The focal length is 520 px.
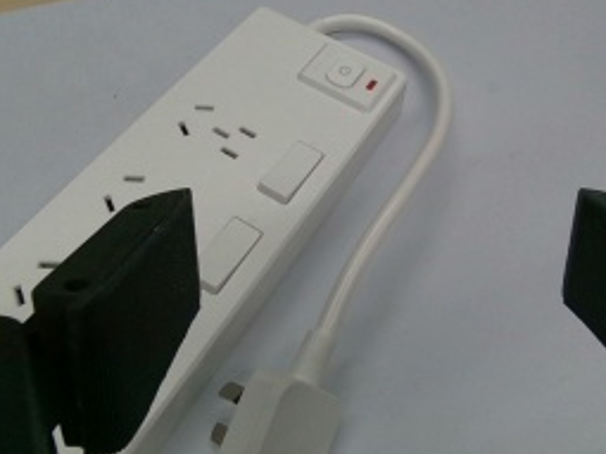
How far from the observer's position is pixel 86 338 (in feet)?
0.238

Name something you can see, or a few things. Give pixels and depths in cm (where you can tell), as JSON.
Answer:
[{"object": "power strip", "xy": [203, 193]}, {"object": "white plug", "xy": [279, 431], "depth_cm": 15.6}, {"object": "cord", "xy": [402, 188]}]

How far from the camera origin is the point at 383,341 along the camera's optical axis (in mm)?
202

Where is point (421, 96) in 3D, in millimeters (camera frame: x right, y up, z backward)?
(62, 68, -262)

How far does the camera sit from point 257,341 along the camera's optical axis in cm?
20.3

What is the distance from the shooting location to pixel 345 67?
0.235m

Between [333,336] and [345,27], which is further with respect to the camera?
[345,27]

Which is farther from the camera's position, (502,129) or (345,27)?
(345,27)

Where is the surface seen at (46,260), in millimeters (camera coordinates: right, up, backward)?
(-92, -12, -195)

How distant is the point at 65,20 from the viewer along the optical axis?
28.7 cm

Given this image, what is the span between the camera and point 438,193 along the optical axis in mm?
234

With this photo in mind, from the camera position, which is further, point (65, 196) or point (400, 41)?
point (400, 41)

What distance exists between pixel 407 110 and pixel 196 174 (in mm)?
113

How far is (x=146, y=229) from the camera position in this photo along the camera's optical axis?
0.091 m

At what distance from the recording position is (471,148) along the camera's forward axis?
0.246 meters

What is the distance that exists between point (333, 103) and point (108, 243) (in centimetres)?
15.9

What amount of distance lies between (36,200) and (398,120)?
0.169 m

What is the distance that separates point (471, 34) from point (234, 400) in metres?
0.233
